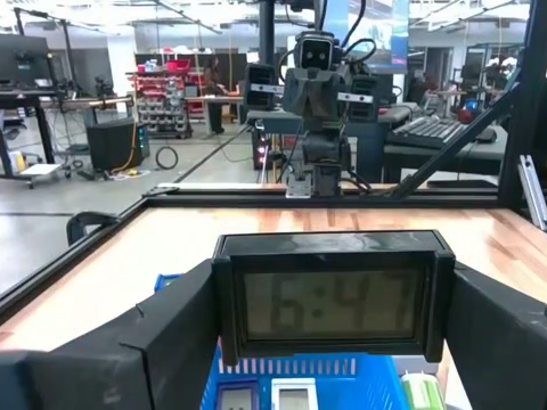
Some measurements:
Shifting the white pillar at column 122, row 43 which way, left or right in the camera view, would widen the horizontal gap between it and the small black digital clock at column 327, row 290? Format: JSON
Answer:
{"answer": "left"}
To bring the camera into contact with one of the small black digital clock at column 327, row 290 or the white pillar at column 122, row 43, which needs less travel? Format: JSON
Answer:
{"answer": "the small black digital clock"}
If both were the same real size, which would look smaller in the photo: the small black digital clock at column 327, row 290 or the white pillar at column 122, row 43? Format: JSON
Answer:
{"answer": "the white pillar"}
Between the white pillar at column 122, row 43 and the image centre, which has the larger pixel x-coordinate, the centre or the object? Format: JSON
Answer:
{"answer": "the centre"}
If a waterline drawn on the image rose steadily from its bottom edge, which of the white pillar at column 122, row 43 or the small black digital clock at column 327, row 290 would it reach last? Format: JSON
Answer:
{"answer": "the white pillar"}
